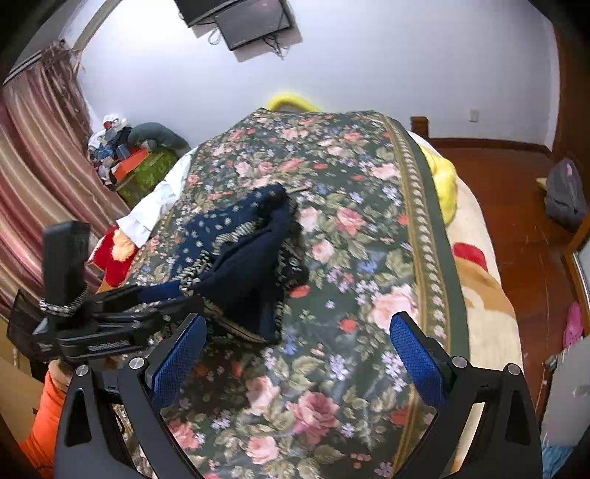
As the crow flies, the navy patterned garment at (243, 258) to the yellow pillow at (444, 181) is 37.7 cm.
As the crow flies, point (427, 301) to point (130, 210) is 209.5 cm.
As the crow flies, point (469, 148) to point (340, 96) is 101.4 cm.
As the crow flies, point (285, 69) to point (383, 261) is 137.1 cm.
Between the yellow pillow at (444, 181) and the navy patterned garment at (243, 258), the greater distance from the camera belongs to the yellow pillow.
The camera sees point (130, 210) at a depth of 154.1 cm.
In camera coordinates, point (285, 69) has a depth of 106.0 cm.
